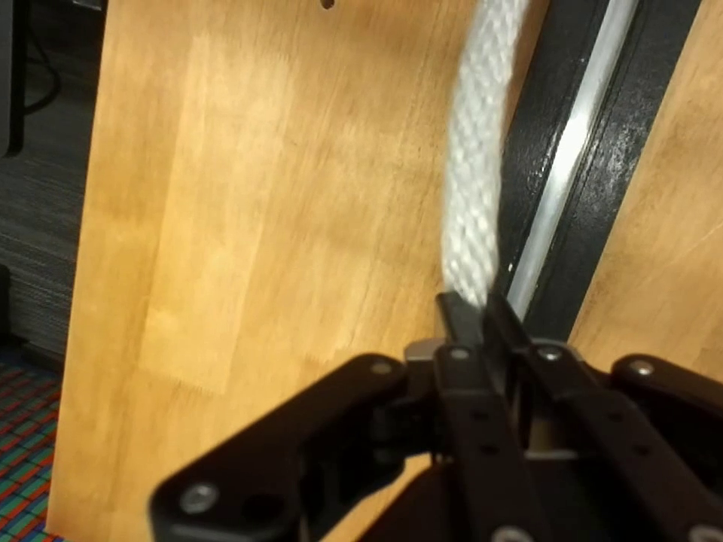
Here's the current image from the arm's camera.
### is the surface at (303,267) further away than 30 centimetres from cam
Yes or no?
yes

### In terms of distance from the camera, by what margin does the surface at (99,137) exceed the surface at (665,453)? Tell me briefly.
The gap is 33.0 centimetres.

### Depth check: is the surface at (684,477) in front of the surface at (287,365) from the camera's point of view? Yes or no?
yes

### Give the depth of the surface at (250,475) relative to the camera. Tell me briefly.
It's roughly 8.9 centimetres from the lens.

### The surface at (483,481) is less than 10 centimetres from camera, true? Yes or no?
yes

